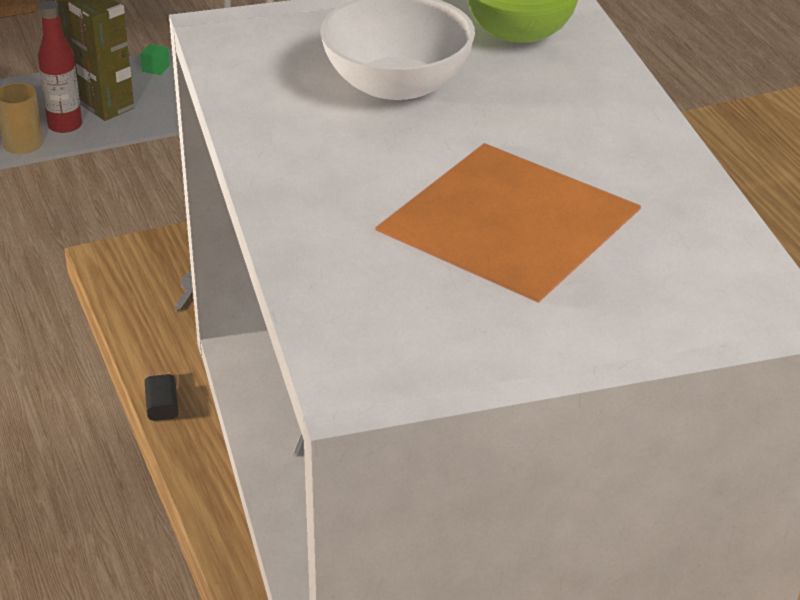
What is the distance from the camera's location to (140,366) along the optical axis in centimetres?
126.3

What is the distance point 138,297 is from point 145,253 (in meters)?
0.06

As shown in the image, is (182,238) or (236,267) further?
(182,238)

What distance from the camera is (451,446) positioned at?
0.81 m

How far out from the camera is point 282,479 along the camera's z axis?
114.4 cm

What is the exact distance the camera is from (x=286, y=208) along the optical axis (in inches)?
36.74

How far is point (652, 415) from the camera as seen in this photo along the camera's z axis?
0.83 meters

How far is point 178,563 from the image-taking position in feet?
6.86

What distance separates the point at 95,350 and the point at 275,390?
4.109ft

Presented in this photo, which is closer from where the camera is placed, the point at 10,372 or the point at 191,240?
the point at 191,240

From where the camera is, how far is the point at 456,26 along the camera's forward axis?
1041 mm

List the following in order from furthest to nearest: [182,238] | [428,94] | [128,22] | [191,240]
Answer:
[128,22] > [182,238] > [191,240] > [428,94]

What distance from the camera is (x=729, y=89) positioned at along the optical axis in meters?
3.01

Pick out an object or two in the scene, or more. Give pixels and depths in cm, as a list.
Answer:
- charger (161,396): 121.2 cm
- bowl (397,45): 106.1 cm

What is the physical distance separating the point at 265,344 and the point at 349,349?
1.404 ft

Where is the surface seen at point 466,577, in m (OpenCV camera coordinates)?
(0.035, 0.147, 0.874)

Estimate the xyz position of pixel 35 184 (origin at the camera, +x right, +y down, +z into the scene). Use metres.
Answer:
(-0.607, -0.192, 2.751)

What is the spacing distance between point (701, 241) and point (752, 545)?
17.2 centimetres
